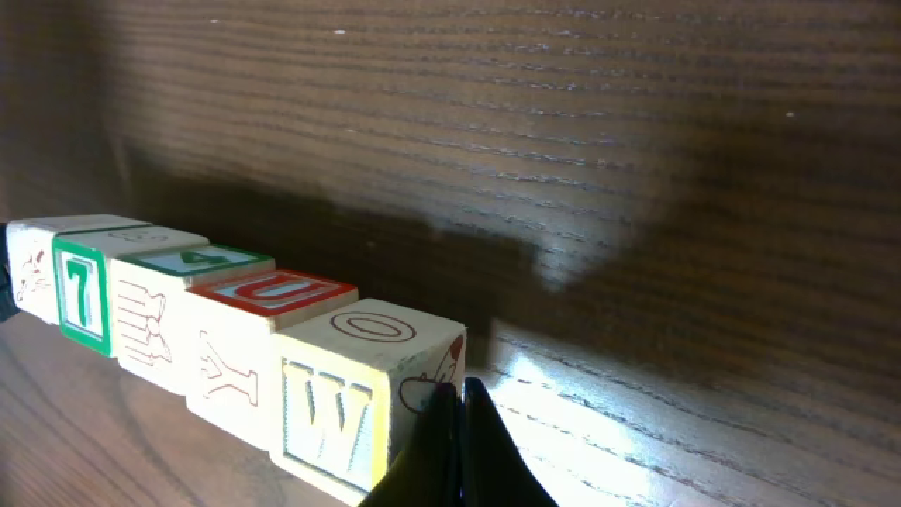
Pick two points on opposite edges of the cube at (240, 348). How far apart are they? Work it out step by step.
Actual size: about 4.0 cm
Opposite edges: (200, 416), (286, 271)
Size in the image = sqrt((286 - 200)^2 + (416 - 271)^2) = 169 px
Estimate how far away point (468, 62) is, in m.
0.109
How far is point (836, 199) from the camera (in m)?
0.082
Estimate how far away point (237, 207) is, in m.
0.149
